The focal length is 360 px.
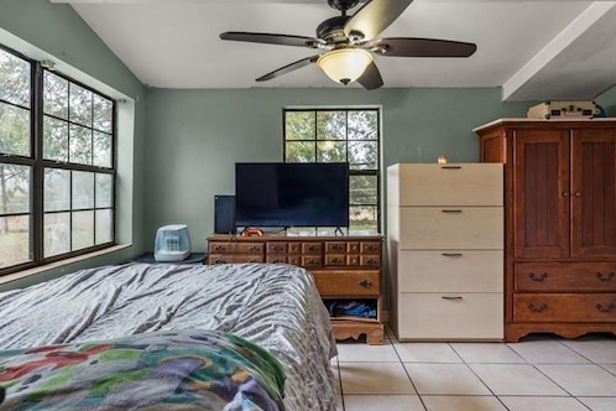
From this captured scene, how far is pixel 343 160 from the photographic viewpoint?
11.6ft

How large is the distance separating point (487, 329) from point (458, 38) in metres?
2.28

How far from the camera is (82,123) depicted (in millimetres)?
2722

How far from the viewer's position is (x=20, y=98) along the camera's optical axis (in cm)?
213

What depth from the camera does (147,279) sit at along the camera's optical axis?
190cm

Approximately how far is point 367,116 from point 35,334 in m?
3.08

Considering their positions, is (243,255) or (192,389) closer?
(192,389)

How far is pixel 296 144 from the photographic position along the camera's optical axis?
11.5 feet

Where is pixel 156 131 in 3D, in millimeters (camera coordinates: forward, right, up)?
(3403, -1471, 717)

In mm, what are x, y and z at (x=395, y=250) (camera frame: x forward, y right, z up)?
(3094, 745, -382)

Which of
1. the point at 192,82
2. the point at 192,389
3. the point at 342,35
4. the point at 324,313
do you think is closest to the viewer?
the point at 192,389

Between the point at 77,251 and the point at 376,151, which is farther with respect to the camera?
the point at 376,151

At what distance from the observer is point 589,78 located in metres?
2.99

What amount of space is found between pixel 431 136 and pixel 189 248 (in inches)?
98.7

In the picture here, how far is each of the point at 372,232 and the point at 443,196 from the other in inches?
29.3

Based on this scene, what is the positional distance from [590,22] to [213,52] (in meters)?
2.62

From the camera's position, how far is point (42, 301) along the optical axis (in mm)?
1545

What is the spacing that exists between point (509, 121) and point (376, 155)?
117cm

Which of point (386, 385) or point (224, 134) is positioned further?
point (224, 134)

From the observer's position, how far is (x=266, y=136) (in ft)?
11.2

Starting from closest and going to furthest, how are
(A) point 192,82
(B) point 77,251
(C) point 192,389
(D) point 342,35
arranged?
(C) point 192,389 → (D) point 342,35 → (B) point 77,251 → (A) point 192,82

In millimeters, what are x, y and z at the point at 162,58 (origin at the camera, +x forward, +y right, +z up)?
(2871, -1202, 1212)

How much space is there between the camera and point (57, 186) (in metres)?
2.47
